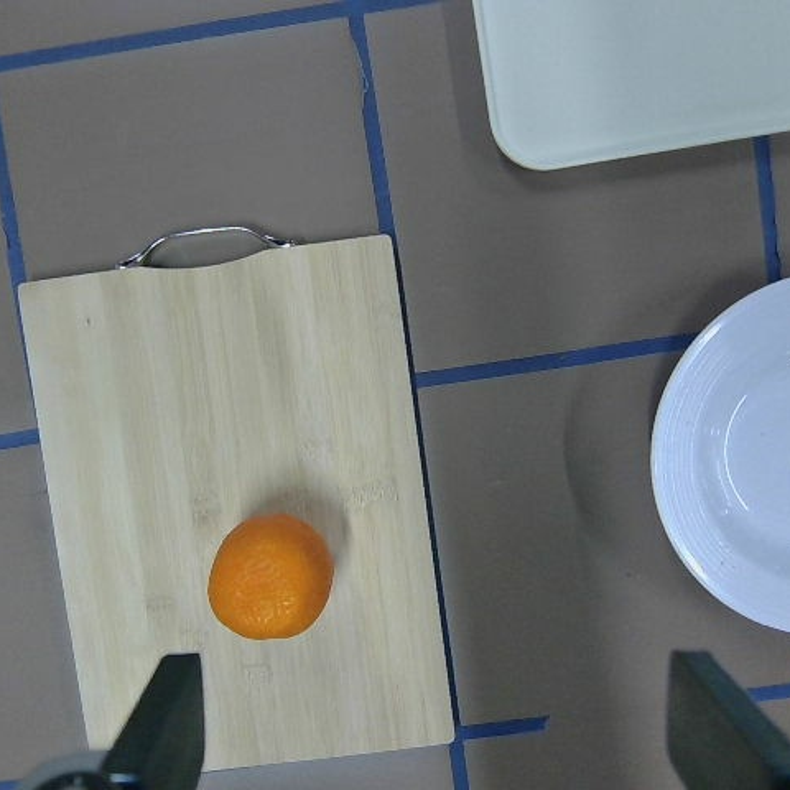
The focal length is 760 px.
1. From the tips of the fingers, how far is it to the orange at pixel <270, 575>? Measure in millimetres. A rough figure will do.
roughly 272 mm
